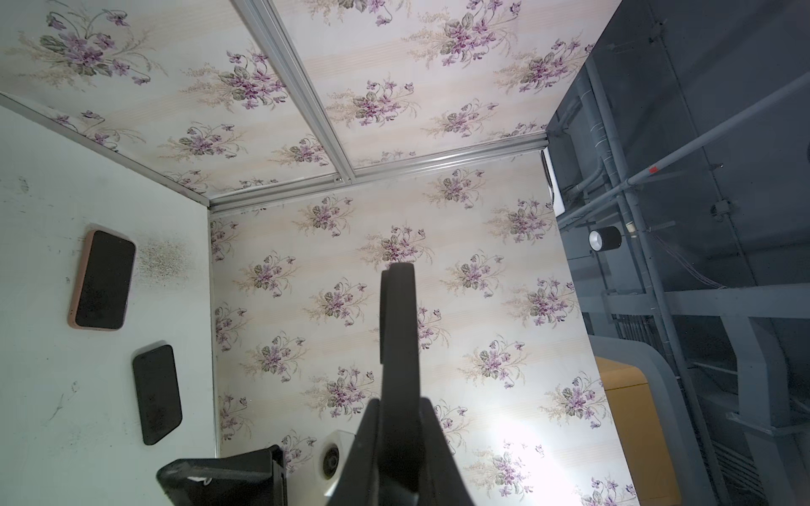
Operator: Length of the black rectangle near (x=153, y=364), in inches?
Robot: Around 5.9 inches.
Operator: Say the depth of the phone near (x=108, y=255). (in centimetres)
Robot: Around 47.5 centimetres.
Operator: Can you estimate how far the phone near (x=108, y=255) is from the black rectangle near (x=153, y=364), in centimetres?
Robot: Around 19.8 centimetres.
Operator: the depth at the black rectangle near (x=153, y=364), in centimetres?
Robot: Around 52.3 centimetres.
